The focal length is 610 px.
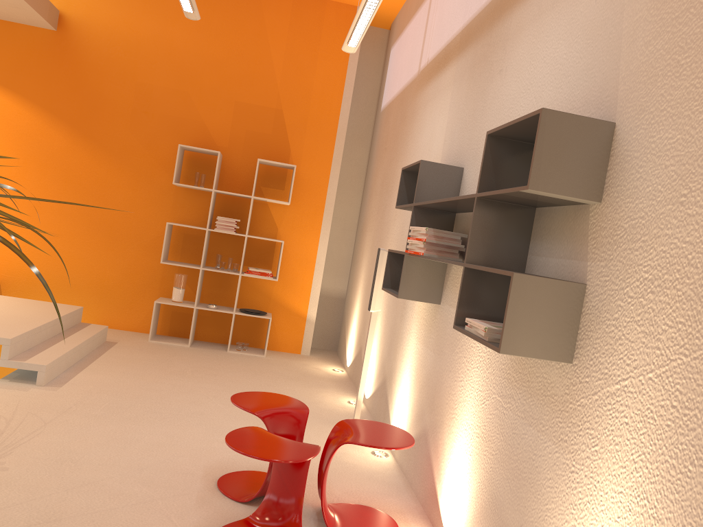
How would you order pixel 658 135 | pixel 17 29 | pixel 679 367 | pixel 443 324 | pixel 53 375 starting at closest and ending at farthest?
pixel 679 367 < pixel 658 135 < pixel 443 324 < pixel 53 375 < pixel 17 29

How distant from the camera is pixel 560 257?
7.11 ft

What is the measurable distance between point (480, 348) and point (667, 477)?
133cm

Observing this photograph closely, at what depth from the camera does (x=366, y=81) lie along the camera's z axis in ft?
23.5

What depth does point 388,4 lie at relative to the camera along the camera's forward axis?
6410 millimetres

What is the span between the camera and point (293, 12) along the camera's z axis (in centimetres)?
651

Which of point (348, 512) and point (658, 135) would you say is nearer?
point (658, 135)

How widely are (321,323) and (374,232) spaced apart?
1.77 meters

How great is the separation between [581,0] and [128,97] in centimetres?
517

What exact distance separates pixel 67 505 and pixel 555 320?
7.18 ft

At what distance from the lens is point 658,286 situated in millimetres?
1618

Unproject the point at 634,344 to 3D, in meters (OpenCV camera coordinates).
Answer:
(0.78, 0.22, 1.68)

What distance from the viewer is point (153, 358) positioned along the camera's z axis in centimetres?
547

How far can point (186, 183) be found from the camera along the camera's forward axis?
21.2 feet

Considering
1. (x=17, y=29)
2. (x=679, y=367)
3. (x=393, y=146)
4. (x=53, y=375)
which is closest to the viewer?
(x=679, y=367)

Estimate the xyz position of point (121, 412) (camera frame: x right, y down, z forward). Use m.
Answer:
(-1.49, 0.96, 3.93)

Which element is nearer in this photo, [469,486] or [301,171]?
[469,486]

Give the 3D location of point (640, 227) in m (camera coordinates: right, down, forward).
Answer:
(0.82, -0.10, 1.73)

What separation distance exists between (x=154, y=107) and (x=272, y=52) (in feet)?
4.48

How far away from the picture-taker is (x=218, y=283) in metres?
6.57

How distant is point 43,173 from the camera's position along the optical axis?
626 cm

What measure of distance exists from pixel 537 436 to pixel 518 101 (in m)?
1.50

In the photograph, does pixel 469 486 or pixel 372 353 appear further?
pixel 372 353
